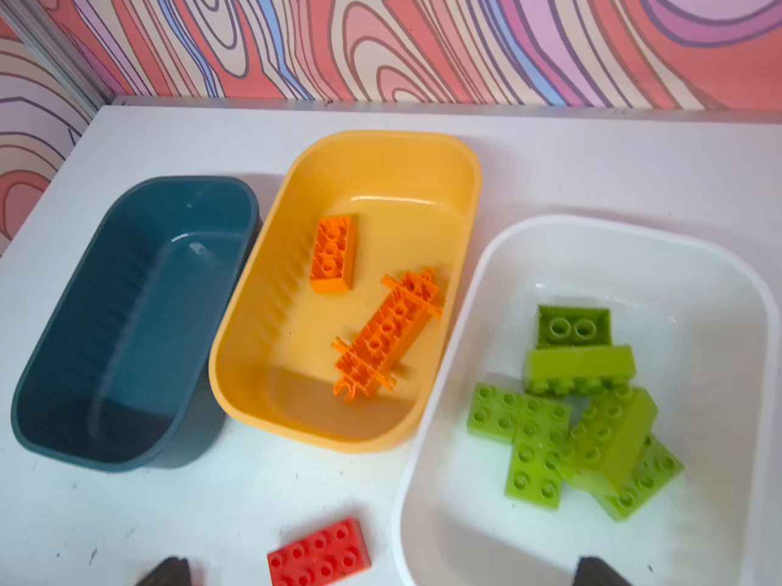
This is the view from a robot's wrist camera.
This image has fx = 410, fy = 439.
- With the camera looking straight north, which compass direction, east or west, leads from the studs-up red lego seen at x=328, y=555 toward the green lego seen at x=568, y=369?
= east
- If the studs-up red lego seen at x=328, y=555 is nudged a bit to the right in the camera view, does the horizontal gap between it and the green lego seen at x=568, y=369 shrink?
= yes
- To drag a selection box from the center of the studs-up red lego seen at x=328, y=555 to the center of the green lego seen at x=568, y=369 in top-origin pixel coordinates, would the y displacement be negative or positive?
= negative
